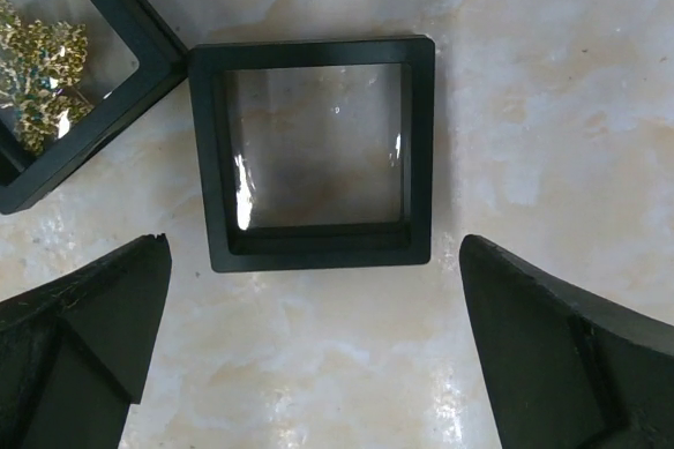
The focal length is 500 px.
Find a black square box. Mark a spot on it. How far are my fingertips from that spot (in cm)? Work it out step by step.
Where the fingertips would meet: pixel (310, 244), depth: about 14.9 cm
Black square box: pixel (386, 244), depth: about 15.9 cm
Ahead = object depth - fingertip depth = 15.9 - 14.9 = 1.0 cm
Right of the fingertips: about 2.4 cm
Down from the fingertips: about 0.1 cm
Total distance = sqrt(ahead^2 + right^2 + down^2) = sqrt(1.0^2 + 2.4^2 + 0.1^2) = 2.6 cm
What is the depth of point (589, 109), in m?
0.162
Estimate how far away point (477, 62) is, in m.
0.158
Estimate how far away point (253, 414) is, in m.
0.199
